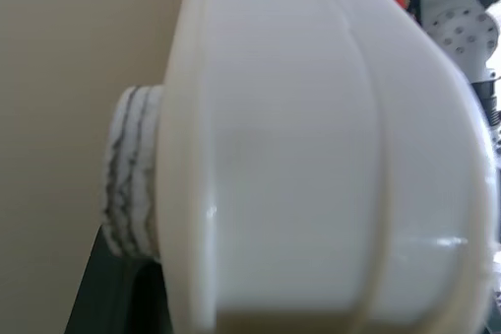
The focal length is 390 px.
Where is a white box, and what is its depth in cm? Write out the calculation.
Position in the image: (314, 134)
Edge pixels: (159, 114), (482, 114)
Apparent span = 482 - 159 = 323 px
Physical span ≈ 5.7 cm
Distance from the camera = focal length · physical span / apparent span = 390 · 5.7 / 323 = 6.9 cm
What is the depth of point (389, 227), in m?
0.063
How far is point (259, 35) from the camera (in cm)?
7.2
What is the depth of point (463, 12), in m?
0.298
